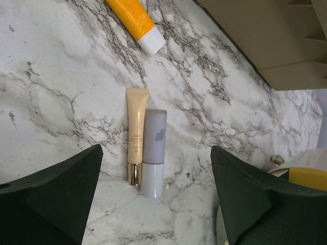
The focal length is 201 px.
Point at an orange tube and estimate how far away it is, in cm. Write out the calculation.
Pixel: (134, 20)
Edges: (126, 29), (147, 13)
Apparent span = √((147 - 126)² + (29 - 13)²) = 26 px
Physical span ≈ 3.3 cm
Depth = focal length × physical span / apparent span = 201 × 3.3 / 26 = 25.5 cm
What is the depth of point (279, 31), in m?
0.323
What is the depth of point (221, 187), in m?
0.122
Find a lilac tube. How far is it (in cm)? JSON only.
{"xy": [153, 148], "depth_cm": 26.0}
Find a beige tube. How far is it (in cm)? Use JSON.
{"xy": [136, 127], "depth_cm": 25.7}
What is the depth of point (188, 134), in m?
0.336
